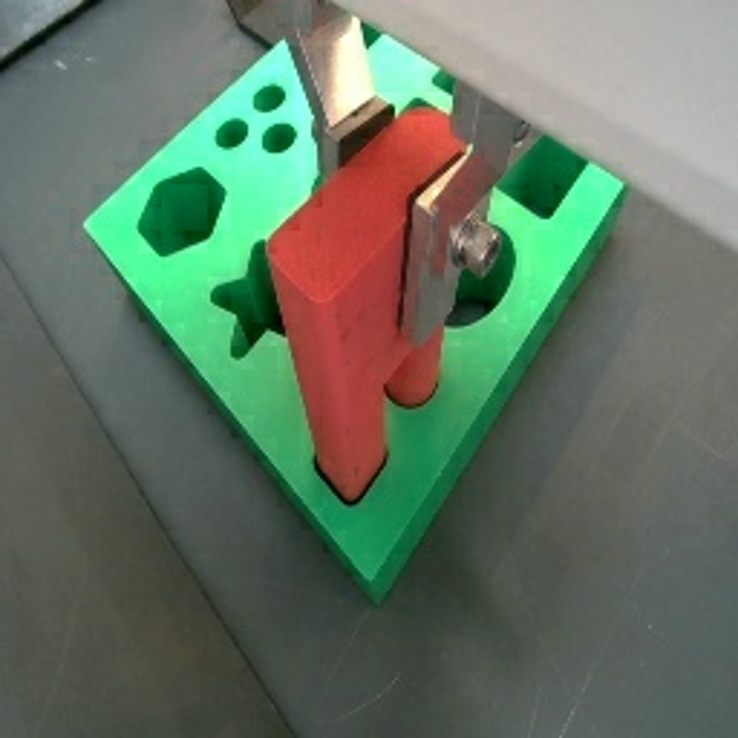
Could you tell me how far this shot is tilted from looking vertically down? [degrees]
30 degrees
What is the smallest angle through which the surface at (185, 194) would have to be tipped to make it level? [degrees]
89 degrees
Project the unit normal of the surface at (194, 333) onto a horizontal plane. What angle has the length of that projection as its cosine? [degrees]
90 degrees
